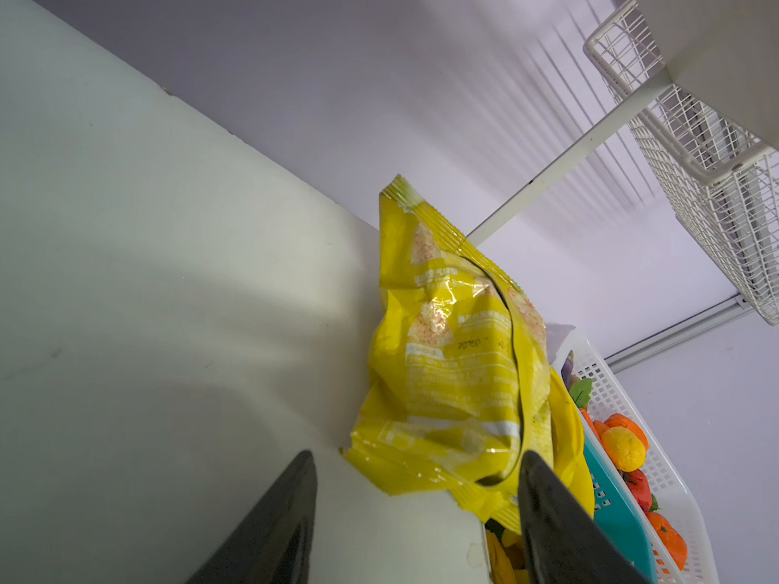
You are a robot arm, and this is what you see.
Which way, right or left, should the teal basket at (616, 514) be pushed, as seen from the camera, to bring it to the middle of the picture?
left

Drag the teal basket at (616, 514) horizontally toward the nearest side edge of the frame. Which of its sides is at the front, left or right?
right

